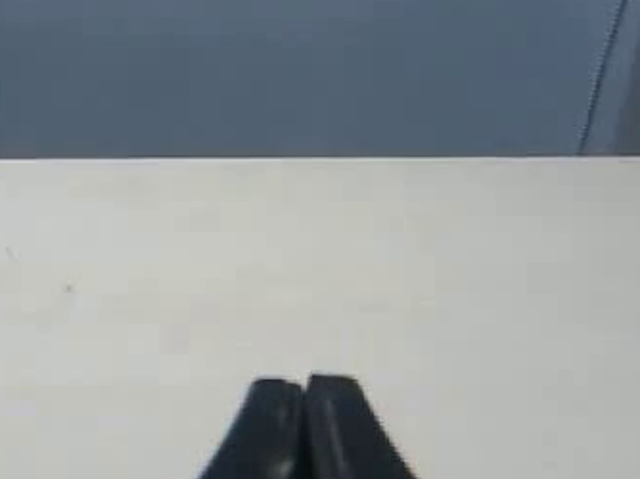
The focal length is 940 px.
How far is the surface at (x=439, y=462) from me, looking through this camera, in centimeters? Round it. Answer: 43 cm
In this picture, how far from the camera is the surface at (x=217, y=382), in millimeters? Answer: 470 mm
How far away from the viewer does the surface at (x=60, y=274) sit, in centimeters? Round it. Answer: 55 cm
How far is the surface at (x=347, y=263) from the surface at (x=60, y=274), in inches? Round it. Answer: 7 in
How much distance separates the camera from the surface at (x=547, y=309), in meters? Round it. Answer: 0.54 m
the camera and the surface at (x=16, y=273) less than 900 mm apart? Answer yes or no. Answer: yes
